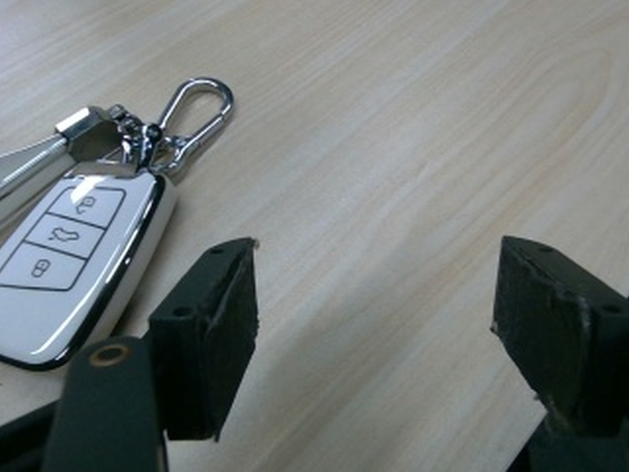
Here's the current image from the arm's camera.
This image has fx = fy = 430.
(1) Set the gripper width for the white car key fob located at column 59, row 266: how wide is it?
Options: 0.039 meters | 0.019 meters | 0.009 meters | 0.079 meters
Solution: 0.039 meters
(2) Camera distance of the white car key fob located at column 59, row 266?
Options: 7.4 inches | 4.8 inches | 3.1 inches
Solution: 4.8 inches
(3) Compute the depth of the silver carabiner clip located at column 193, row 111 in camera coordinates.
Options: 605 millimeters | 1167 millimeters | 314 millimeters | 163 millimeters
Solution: 163 millimeters
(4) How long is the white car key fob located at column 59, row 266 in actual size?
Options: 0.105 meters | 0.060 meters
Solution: 0.060 meters
